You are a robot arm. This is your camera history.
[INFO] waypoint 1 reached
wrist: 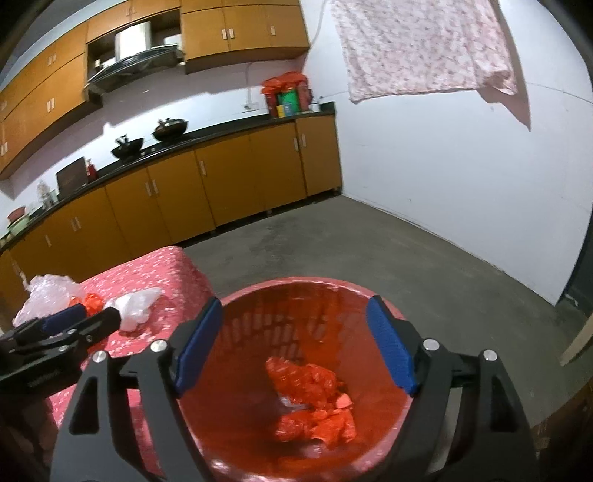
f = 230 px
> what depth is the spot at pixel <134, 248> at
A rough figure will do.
1.4 m
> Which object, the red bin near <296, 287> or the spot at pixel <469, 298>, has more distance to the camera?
The spot at pixel <469, 298>
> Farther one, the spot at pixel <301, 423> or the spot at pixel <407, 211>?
The spot at pixel <407, 211>
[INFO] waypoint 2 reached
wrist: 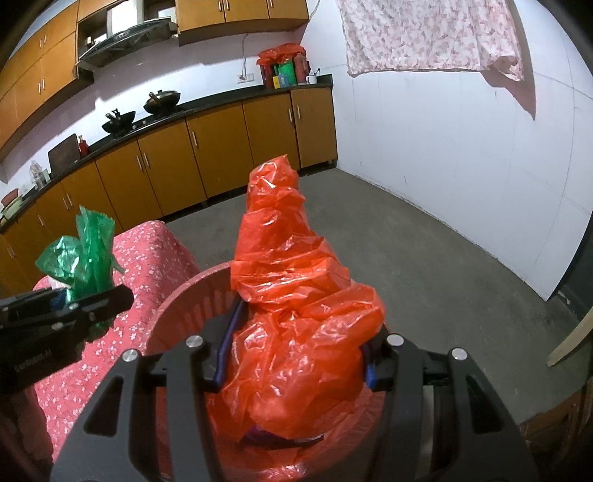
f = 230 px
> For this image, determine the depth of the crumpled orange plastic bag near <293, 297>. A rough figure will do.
0.1 m
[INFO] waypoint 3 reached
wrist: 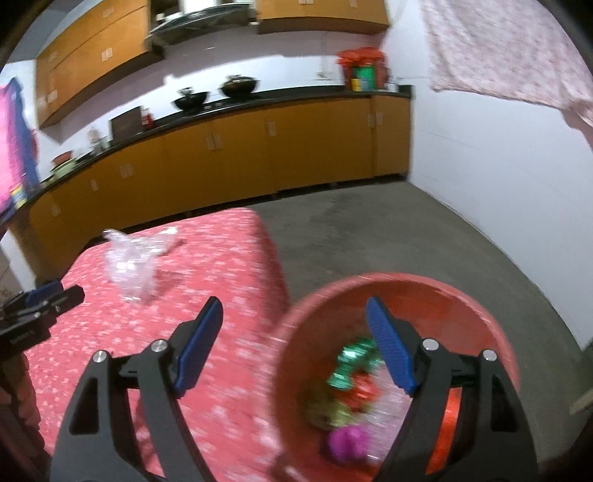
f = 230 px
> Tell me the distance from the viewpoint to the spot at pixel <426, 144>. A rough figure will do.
1.4 m
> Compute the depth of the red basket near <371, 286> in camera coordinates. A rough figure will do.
0.3 m
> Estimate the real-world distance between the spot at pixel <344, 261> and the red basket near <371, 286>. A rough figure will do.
0.8 m
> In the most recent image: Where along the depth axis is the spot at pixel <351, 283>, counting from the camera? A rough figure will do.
0.3 m
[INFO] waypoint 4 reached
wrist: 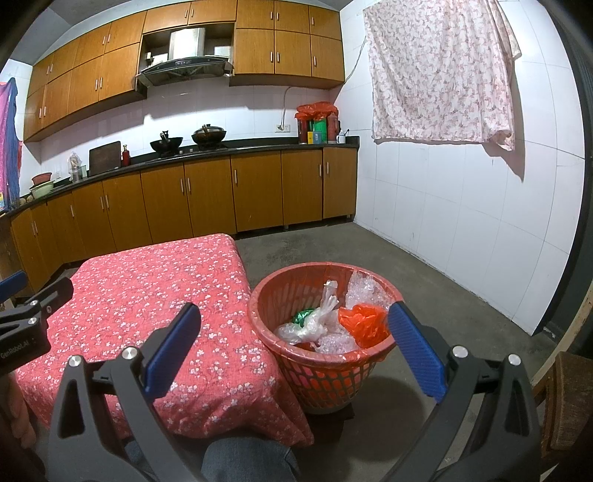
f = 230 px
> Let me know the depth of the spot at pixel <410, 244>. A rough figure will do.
1.6 m
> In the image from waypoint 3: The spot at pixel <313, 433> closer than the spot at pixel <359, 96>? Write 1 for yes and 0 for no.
1
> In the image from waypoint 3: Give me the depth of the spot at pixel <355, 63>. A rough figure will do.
1.5 m
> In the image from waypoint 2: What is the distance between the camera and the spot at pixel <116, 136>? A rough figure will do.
1.2 m
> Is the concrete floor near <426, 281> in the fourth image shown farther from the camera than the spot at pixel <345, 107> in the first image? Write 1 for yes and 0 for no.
0
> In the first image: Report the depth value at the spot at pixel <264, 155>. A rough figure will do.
1.6 m
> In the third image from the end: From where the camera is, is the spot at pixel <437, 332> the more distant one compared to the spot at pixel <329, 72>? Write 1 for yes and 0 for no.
0
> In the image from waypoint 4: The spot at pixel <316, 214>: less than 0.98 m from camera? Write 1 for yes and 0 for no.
0
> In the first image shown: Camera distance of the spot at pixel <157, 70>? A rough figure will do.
1.3 m
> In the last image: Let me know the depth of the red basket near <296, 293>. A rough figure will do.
0.5 m
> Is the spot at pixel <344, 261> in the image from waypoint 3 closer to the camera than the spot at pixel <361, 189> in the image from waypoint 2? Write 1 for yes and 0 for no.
1
